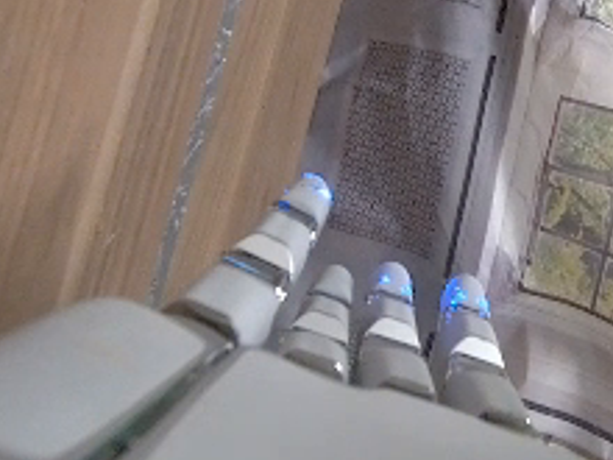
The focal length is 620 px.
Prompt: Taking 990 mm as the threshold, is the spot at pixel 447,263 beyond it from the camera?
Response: no

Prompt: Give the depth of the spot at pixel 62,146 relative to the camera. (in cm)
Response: 22.6

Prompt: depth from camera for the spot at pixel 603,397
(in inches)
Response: 19.6

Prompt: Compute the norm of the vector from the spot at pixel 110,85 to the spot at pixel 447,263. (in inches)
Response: 14.2

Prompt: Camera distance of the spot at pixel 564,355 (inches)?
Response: 20.2

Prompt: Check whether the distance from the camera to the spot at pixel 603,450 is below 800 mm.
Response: yes

